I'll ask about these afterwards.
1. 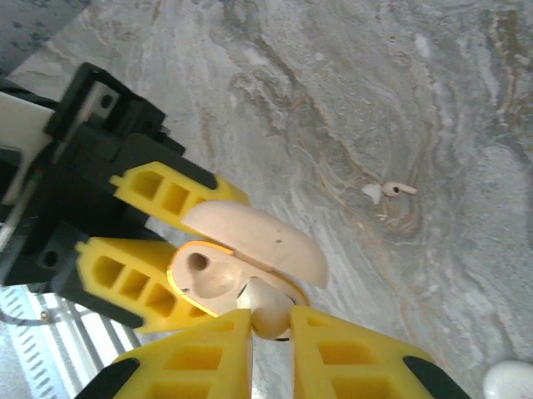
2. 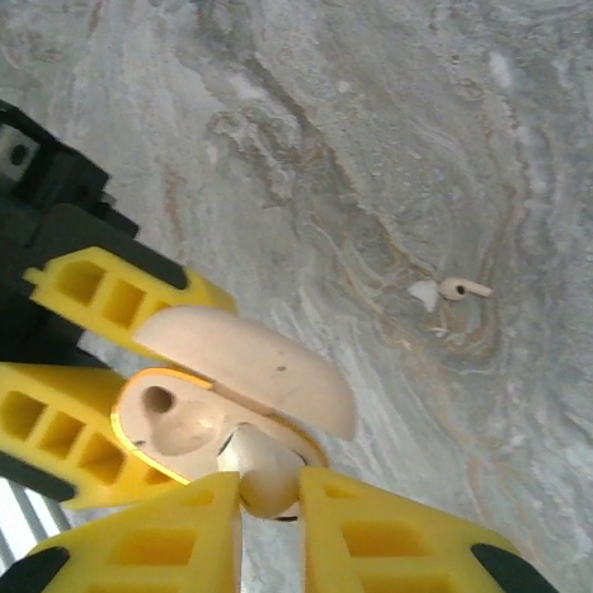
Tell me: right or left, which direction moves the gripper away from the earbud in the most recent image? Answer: left
